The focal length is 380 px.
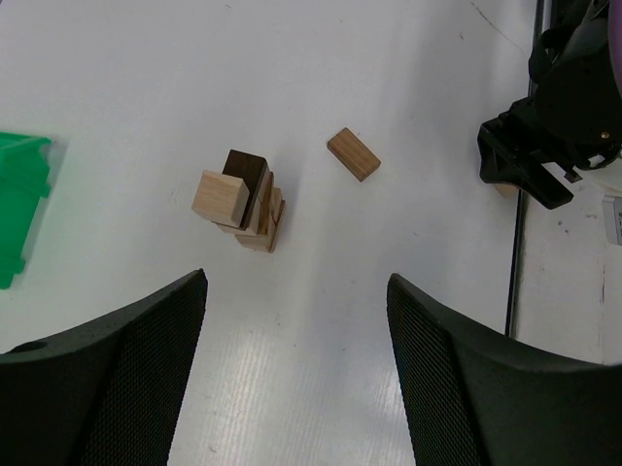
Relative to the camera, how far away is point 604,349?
0.395 metres

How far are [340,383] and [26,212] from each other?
0.392 metres

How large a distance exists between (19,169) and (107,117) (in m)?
0.115

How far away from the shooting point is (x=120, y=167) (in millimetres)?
445

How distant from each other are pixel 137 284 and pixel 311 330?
19.6cm

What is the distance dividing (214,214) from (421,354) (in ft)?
0.637

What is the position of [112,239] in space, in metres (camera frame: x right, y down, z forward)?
(-0.222, 0.004, 0.425)

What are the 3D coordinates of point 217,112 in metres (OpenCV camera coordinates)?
(-0.112, -0.150, 0.462)

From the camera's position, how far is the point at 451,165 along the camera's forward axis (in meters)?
0.445

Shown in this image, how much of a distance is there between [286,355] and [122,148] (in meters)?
0.309

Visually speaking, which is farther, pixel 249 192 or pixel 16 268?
pixel 16 268

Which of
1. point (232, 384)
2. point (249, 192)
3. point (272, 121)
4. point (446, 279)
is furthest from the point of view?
point (272, 121)

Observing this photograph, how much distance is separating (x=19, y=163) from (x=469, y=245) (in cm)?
49.0

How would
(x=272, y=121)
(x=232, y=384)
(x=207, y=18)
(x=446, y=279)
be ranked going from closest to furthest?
1. (x=232, y=384)
2. (x=446, y=279)
3. (x=272, y=121)
4. (x=207, y=18)

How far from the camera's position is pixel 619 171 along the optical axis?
283mm

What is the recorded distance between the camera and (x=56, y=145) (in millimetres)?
453

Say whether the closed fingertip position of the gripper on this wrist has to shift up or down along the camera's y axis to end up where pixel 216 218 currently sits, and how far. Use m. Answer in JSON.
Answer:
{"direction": "up", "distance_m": 0.029}

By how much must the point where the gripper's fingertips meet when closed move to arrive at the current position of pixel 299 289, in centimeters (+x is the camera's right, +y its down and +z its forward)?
(-0.5, 4.1, 26.2)

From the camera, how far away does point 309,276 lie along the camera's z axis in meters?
0.415

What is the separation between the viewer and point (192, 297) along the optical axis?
0.442ft

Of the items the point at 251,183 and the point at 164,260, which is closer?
the point at 251,183

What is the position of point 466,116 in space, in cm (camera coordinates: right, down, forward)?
(19.0, -14.5, 46.0)

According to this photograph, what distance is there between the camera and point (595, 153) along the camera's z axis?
0.942 feet

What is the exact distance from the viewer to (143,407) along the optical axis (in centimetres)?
9.7

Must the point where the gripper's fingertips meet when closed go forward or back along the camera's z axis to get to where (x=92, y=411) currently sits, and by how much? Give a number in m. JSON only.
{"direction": "back", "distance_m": 0.075}

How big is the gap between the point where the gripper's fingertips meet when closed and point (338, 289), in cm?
26.8
